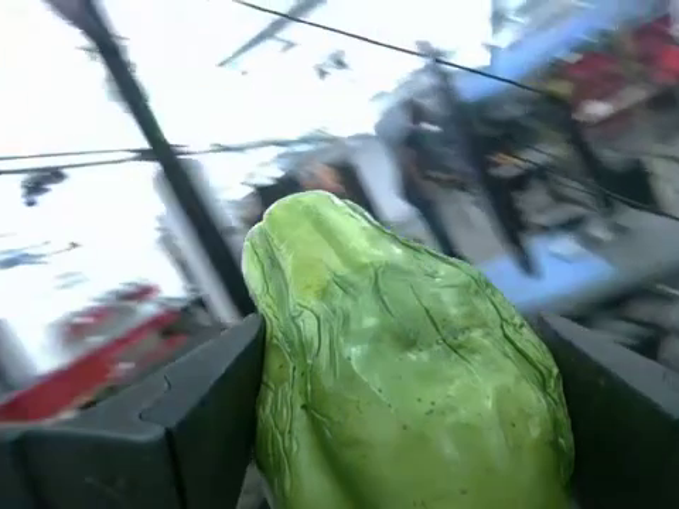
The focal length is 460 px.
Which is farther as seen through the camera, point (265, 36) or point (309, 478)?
point (265, 36)

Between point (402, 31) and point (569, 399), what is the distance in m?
3.840

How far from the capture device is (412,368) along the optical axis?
0.260ft

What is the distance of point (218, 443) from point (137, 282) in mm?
3862

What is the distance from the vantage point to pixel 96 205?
3555 millimetres

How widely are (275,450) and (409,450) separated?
26mm

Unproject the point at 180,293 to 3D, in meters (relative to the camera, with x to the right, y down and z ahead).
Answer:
(-1.277, 0.312, 3.705)

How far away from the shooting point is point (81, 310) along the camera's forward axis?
3.441 m

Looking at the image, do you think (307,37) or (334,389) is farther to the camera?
(307,37)

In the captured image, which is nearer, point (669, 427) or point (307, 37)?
point (669, 427)

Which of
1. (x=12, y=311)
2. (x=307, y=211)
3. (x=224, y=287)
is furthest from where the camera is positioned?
(x=12, y=311)

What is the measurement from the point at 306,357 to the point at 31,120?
408.2cm

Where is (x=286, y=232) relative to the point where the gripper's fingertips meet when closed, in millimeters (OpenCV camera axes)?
(-25, -24, 0)

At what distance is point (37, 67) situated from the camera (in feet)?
11.011

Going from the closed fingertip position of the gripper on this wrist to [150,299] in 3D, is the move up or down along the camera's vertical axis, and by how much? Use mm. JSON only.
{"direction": "down", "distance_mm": 331}

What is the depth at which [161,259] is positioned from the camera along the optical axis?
3673mm

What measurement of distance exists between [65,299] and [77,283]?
5.33 inches

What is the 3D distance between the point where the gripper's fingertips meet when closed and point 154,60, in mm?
3831

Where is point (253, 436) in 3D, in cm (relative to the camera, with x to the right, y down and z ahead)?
(-1.8, 3.8, 9.5)

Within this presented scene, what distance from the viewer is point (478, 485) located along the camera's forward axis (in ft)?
0.233

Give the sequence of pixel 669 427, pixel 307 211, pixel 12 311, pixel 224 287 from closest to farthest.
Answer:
pixel 669 427, pixel 307 211, pixel 224 287, pixel 12 311

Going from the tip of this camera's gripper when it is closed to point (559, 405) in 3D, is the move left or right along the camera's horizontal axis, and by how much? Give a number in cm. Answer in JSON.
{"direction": "right", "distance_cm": 2.7}

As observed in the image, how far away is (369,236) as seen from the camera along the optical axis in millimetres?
104

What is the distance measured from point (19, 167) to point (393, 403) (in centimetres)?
406.9

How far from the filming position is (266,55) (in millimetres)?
3520

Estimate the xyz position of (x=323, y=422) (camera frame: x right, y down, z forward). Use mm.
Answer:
(-3, 29, 79)

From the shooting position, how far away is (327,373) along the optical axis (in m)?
0.081
